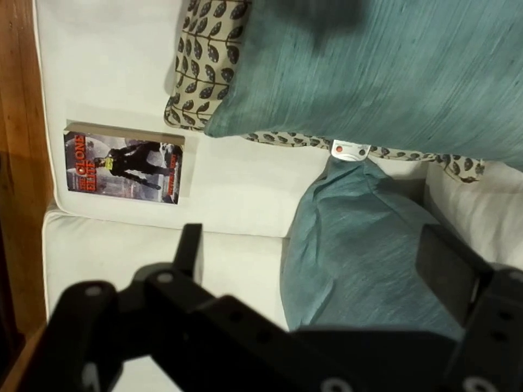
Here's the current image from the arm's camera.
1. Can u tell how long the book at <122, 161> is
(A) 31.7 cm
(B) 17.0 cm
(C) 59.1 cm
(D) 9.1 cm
(B)
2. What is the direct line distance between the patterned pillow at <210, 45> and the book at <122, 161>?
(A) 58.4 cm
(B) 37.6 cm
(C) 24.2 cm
(C)
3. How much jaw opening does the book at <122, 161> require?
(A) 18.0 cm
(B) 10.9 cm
(B)
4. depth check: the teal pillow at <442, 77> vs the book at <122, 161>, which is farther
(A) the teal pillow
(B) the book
(B)
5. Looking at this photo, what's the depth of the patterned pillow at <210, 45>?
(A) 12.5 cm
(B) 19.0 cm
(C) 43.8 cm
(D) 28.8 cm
(C)
